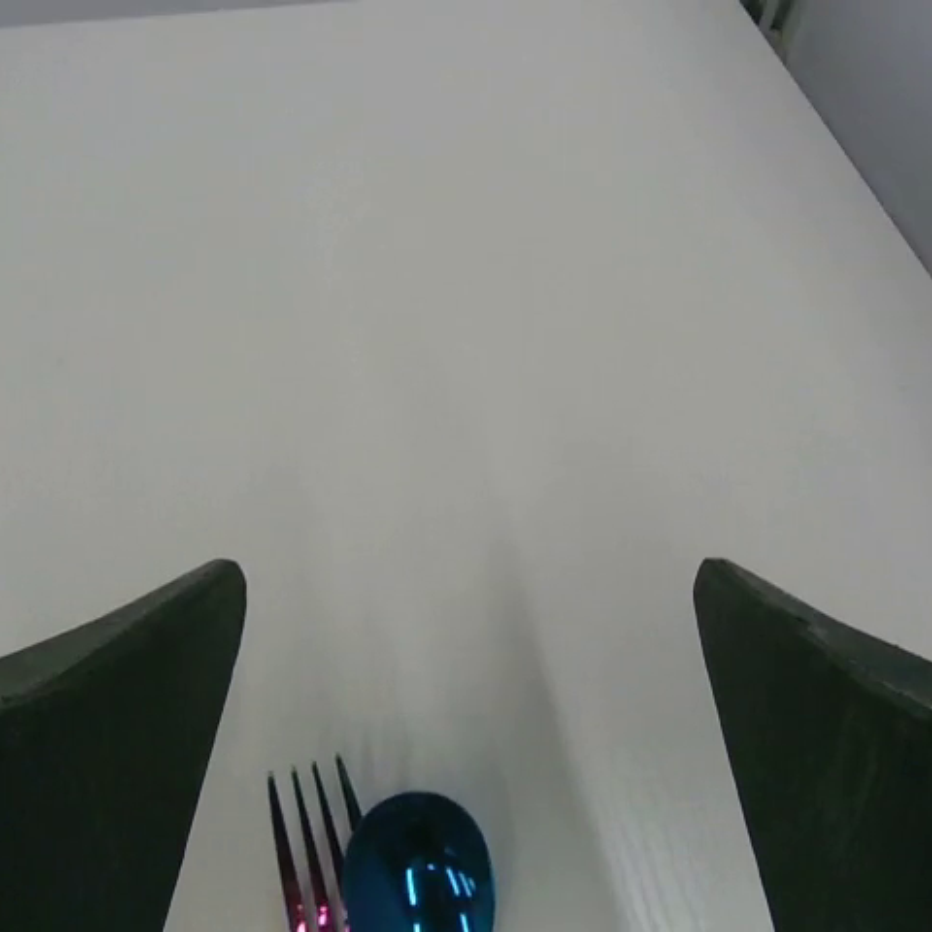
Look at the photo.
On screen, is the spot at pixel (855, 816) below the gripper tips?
yes

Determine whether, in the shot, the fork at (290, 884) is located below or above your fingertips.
below

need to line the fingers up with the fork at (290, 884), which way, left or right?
left

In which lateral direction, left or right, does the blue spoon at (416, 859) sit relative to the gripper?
left

